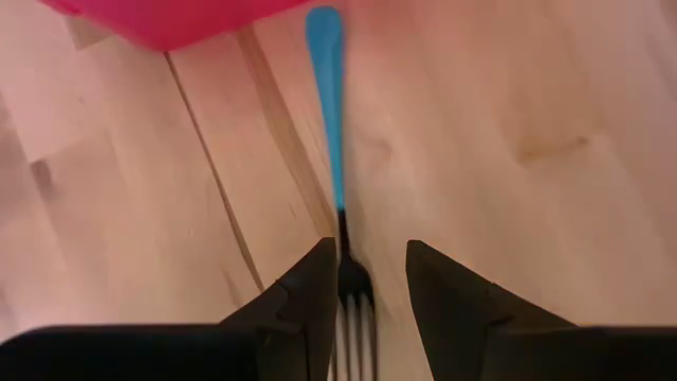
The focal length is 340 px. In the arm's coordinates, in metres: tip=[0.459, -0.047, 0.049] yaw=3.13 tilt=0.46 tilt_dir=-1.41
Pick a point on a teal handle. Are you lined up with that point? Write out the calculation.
Teal handle: at (325, 36)
Going straight down, the gripper lands at: (373, 245)
Gap right in the image ≈ -0.022 m
Gap up in the image ≈ 0.100 m
Image right, in the arm's axes = (cos(yaw), sin(yaw)) = (cos(3.13), sin(3.13)) = (-1.000, 0.012)
Image up, in the arm's axes = (-sin(yaw), cos(yaw)) = (-0.012, -1.000)
Move = gap right × image right + gap up × image up = -0.022 × (-1.000, 0.012) + 0.100 × (-0.012, -1.000) = (0.021, -0.100) m
Target = tip + move = (0.459, -0.047) + (0.021, -0.100) = (0.480, -0.147) m
Length of the move = √(0.021² + (-0.100)²) = 0.102 m
Lined up (within 0.02 m)? 0.102 ≥ 0.02, so no
